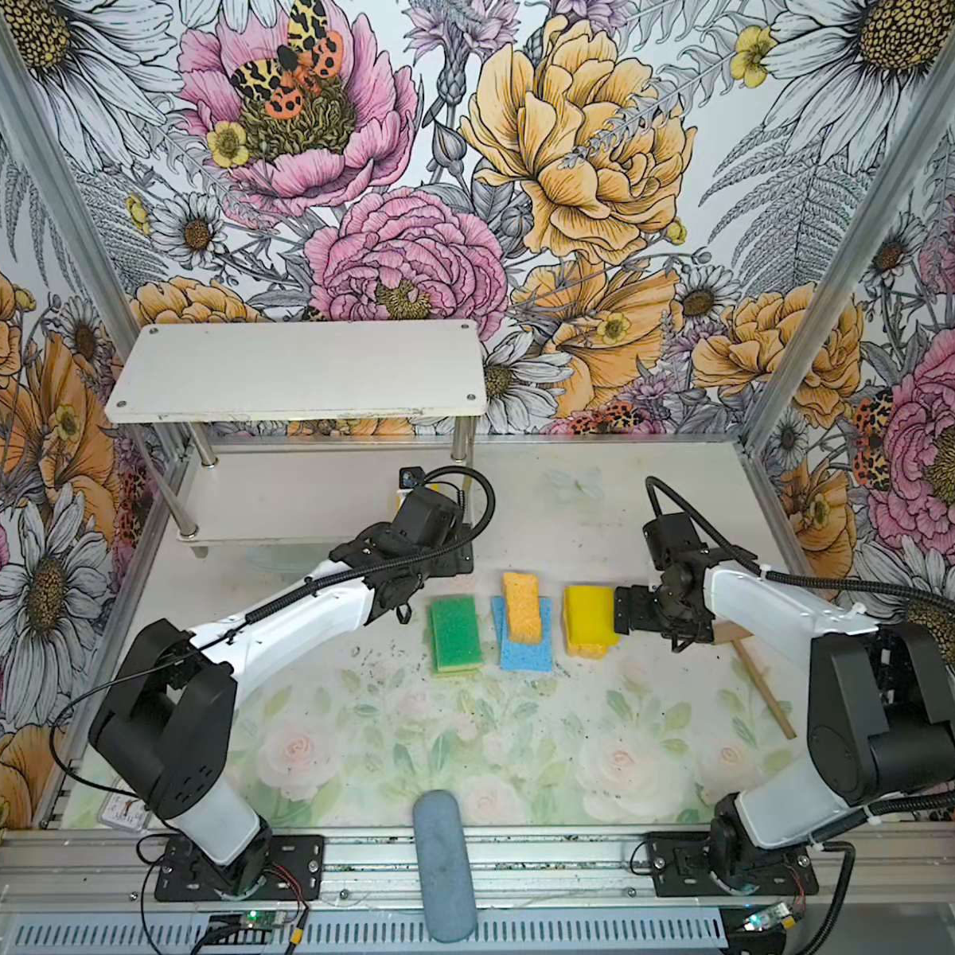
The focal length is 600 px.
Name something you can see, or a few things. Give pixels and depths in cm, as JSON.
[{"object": "grey oval pad", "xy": [438, 827], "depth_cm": 75.7}]
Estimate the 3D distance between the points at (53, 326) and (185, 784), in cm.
74.3
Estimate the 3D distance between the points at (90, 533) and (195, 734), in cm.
67.5
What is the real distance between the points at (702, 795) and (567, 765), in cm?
18.0
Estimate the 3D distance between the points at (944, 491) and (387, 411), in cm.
75.8
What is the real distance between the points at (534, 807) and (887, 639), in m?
0.49
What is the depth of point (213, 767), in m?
0.48
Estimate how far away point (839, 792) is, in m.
0.48
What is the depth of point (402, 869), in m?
0.77
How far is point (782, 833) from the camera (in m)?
0.60
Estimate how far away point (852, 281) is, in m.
0.99
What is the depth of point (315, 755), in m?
0.84
